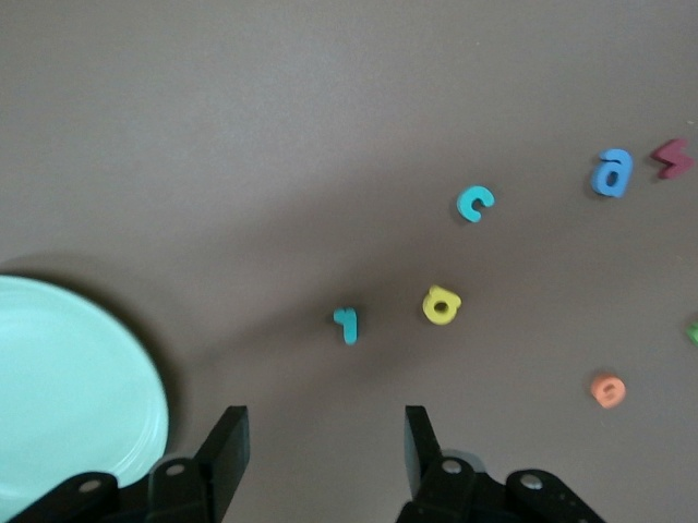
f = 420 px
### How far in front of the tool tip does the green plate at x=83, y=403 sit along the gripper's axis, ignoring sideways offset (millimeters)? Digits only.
131

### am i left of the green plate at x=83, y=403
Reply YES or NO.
NO.

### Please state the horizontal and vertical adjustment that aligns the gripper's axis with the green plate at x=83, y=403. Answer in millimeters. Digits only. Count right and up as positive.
(-182, -48)

